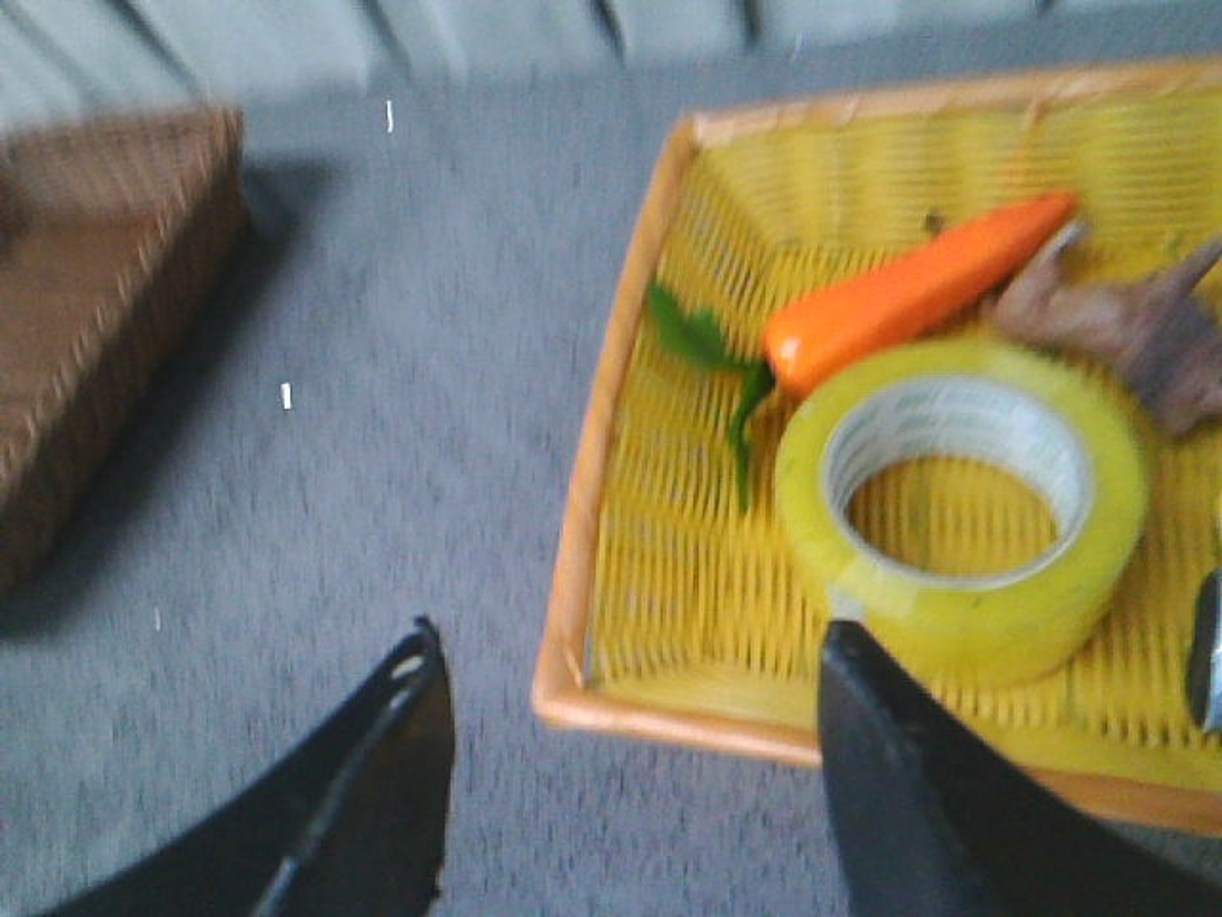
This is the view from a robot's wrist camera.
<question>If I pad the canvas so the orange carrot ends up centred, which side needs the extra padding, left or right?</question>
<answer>Right.</answer>
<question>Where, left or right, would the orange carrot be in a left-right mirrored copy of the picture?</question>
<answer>Left.</answer>
